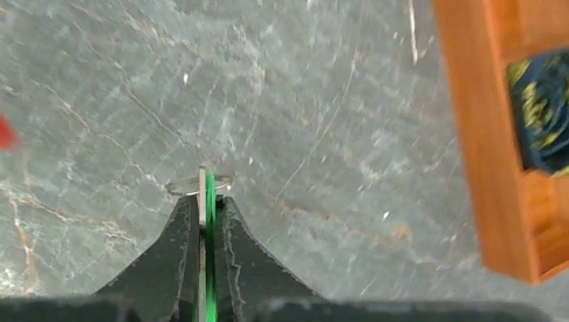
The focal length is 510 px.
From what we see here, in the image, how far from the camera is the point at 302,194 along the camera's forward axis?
0.374 m

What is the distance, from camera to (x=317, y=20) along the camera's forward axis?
367 millimetres

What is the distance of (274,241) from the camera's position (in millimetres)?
366

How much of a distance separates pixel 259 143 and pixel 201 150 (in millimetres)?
42

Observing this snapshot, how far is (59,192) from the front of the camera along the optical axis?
0.970 ft

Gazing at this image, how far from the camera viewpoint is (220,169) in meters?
0.343

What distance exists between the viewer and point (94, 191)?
0.305m

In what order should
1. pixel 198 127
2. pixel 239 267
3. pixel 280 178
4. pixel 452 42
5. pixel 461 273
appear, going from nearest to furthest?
pixel 239 267 → pixel 198 127 → pixel 280 178 → pixel 452 42 → pixel 461 273

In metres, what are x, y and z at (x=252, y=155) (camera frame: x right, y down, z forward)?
(-0.023, -0.004, 0.353)

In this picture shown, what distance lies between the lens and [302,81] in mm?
366

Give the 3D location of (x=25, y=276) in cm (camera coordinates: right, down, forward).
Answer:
(-15.8, 7.1, 29.1)

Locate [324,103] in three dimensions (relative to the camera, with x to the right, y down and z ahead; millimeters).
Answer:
(28, -42, 375)

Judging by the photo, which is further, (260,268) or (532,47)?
(532,47)

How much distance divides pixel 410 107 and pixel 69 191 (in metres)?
0.262

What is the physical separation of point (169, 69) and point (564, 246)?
35.7 cm

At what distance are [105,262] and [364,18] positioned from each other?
25.4 cm

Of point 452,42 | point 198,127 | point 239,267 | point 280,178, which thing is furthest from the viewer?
point 452,42

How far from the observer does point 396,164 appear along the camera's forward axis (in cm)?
40.9

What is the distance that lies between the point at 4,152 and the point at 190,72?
12.6 cm

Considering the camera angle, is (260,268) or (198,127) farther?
(198,127)

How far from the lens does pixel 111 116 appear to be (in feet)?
1.006

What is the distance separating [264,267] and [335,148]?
0.968 feet
